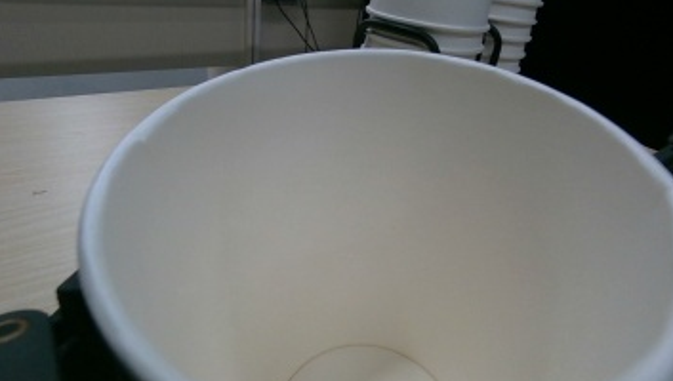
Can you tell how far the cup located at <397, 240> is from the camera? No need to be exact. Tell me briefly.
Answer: Along the camera's viewing axis, the cup located at <397, 240> is 15 centimeters out.
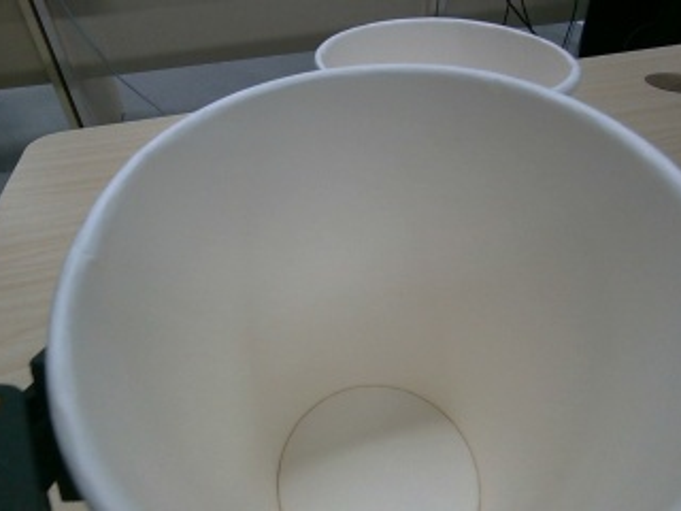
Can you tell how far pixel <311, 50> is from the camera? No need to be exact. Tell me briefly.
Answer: Along the camera's viewing axis, pixel <311, 50> is 151 centimeters out.
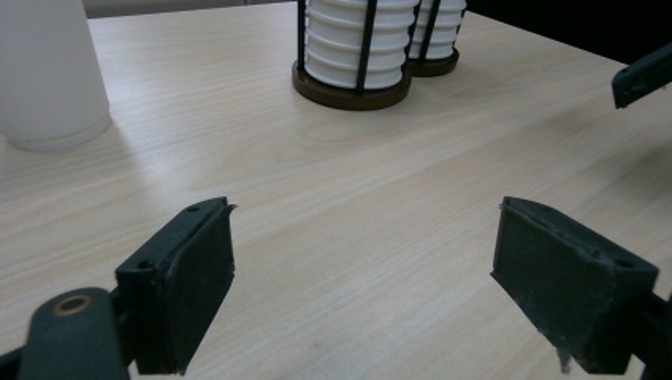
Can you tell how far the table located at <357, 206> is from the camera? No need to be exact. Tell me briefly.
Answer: Along the camera's viewing axis, the table located at <357, 206> is 20 centimeters out.
